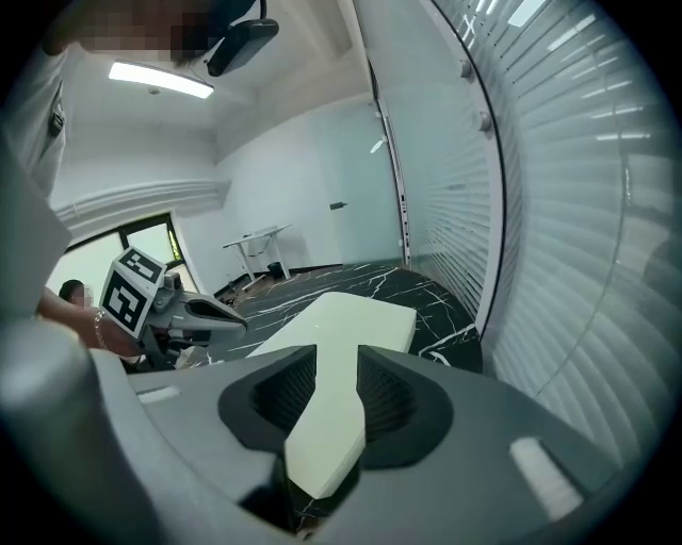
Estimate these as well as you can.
Q1. Estimate how far from the lens the small white desk is. Use feet.
A1. 6.2 ft.

